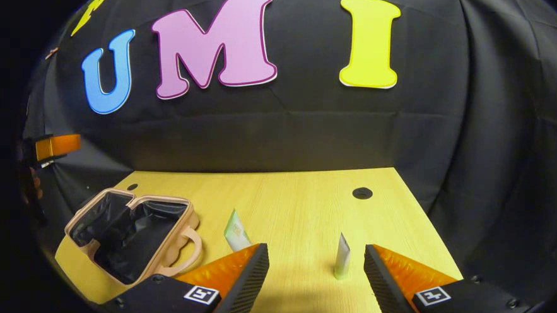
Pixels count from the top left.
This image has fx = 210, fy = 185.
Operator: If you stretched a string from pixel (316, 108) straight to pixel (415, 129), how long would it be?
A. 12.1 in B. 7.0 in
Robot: A
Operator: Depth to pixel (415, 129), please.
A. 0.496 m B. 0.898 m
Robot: A
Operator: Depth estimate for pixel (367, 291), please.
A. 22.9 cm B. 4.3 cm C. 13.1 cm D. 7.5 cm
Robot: A
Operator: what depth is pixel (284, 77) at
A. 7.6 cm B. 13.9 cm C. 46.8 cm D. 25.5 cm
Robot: C
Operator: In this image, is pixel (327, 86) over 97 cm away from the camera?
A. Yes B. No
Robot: B
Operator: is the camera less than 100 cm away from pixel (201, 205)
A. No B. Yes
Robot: B
